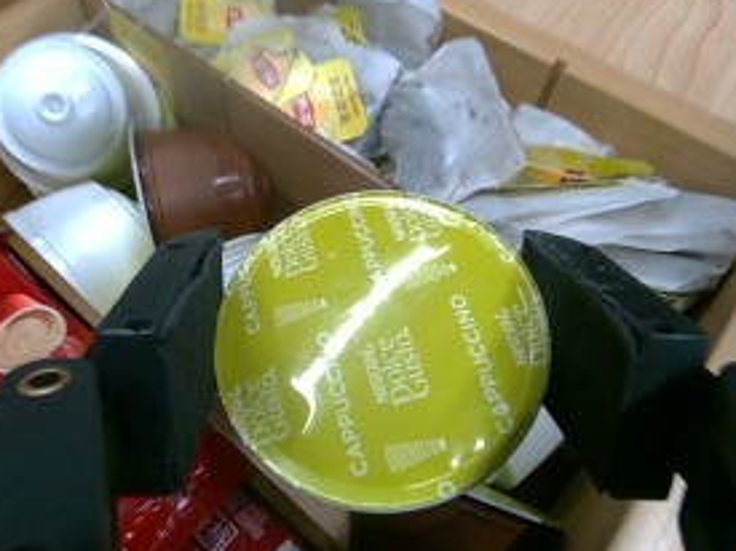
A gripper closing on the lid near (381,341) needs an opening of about 4.5 cm.
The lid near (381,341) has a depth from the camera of 7.7 cm.
